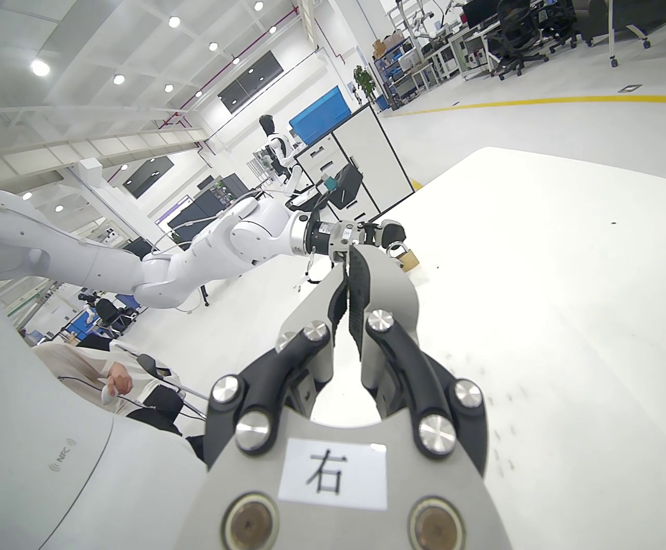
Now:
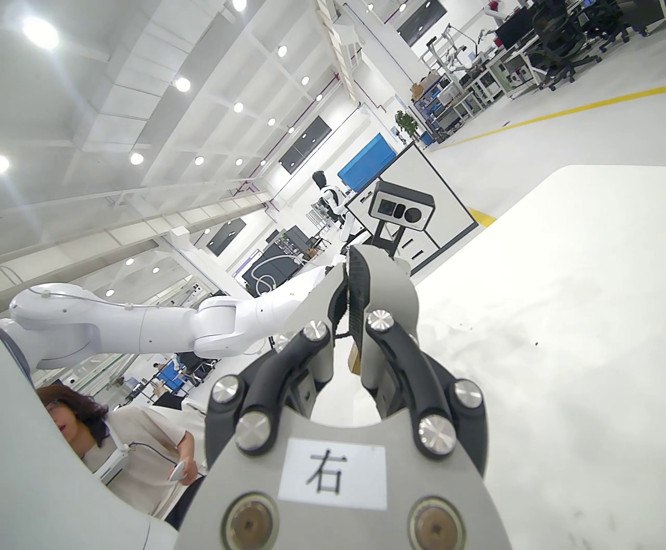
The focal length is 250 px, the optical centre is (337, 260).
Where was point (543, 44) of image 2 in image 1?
[503, 32]
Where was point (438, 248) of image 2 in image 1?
[379, 212]
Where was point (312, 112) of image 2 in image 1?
[263, 44]
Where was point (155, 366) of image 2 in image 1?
[65, 318]
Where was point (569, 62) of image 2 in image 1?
[521, 55]
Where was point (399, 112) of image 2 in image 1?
[359, 68]
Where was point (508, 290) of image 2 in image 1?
[429, 238]
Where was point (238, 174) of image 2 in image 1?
[166, 102]
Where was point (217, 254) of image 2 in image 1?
[137, 195]
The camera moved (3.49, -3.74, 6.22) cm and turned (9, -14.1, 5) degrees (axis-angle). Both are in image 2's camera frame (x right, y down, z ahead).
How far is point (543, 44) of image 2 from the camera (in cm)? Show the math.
Same point in image 1: (503, 32)
Lens distortion: too large to triangulate
Depth by eye: about 327.2 cm
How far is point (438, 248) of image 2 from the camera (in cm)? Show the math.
Same point in image 1: (379, 212)
Lens distortion: small
With the camera's turn undone = (379, 212) rotated by (-9, 14.1, -5) degrees = (442, 244)
Shift in x = 442 - 438 = 4 px, too small to triangulate
Depth by eye: about 234.8 cm
